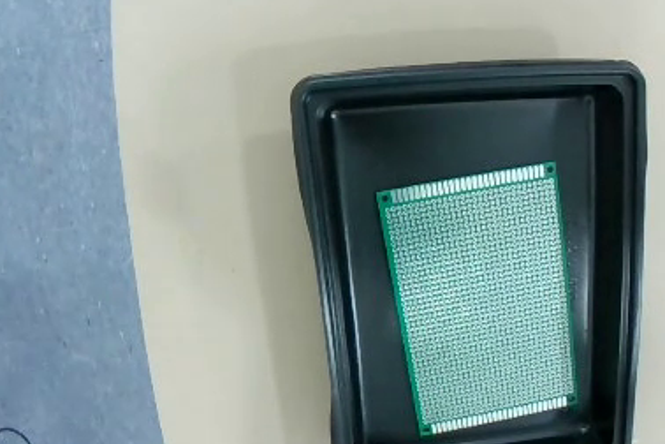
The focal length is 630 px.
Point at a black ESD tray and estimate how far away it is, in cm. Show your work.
Location: (375, 129)
Edge pixels: (321, 294), (641, 262)
Span in pixels = sqrt((641 - 321)^2 + (294 - 262)^2) = 322 px
Actual span: about 13.3 cm
Depth = focal length * actual span / span in pixels = 630 * 13.3 / 322 = 26.0 cm
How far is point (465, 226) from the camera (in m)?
0.272
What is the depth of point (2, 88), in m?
1.041
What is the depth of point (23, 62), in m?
1.028
